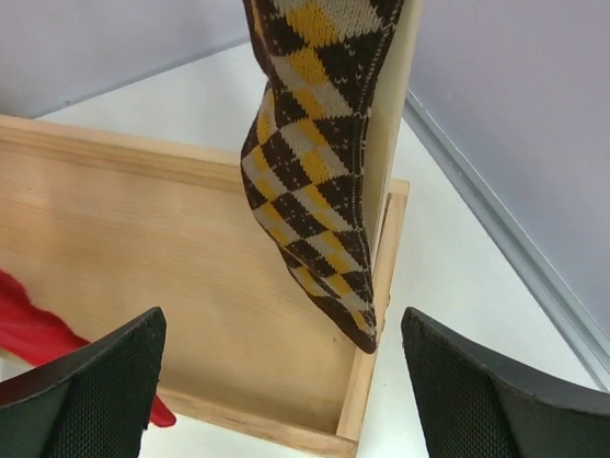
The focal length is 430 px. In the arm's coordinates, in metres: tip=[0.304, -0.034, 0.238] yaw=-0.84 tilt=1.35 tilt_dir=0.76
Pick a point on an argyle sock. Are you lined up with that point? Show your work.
Argyle sock: at (321, 44)
Where the gripper would land, going straight down: (313, 410)
Error right in the image ≈ 0.018 m
Error up in the image ≈ 0.047 m
Image right, in the arm's axes = (cos(yaw), sin(yaw)) = (cos(-0.84), sin(-0.84)) = (0.667, -0.745)
Image up, in the arm's axes = (-sin(yaw), cos(yaw)) = (0.745, 0.667)
Move = error right × image right + error up × image up = 0.018 × (0.667, -0.745) + 0.047 × (0.745, 0.667) = (0.047, 0.018) m
New position = tip + move = (0.304, -0.034) + (0.047, 0.018) = (0.351, -0.016) m
Length of the move = √(0.047² + 0.018²) = 0.050 m
Lined up (within 0.02 m)? 0.050 ≥ 0.02, so no
